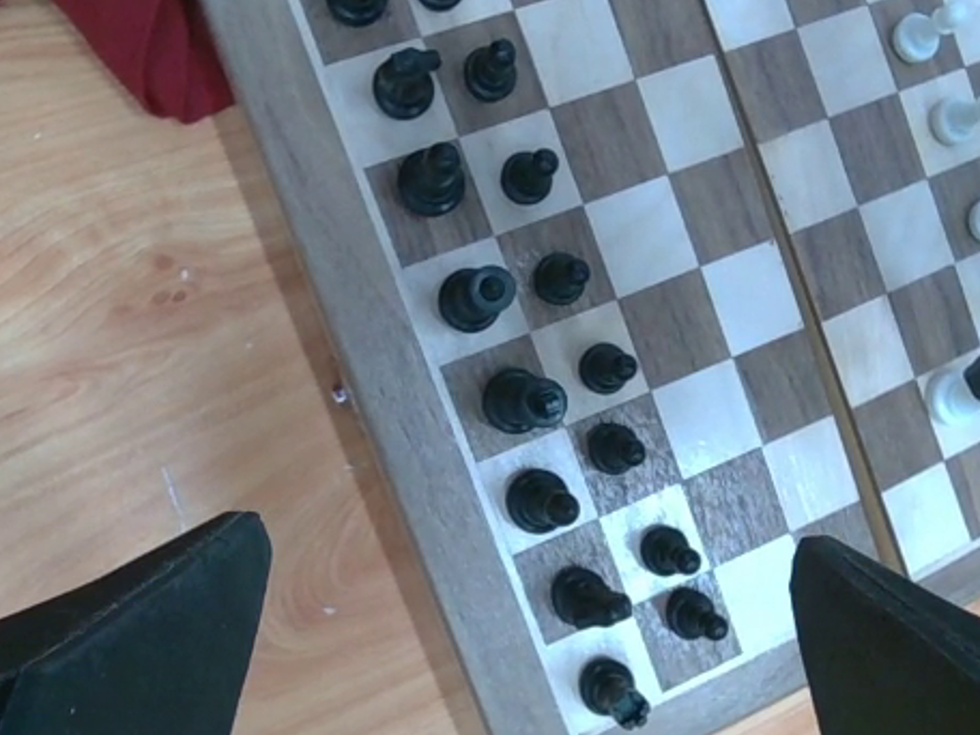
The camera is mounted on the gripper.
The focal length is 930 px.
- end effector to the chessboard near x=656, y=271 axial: 14.4 cm
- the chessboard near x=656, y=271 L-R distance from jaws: Right: 3.8 cm
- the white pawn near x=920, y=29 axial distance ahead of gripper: 21.9 cm
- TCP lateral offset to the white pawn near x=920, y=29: Right: 12.6 cm
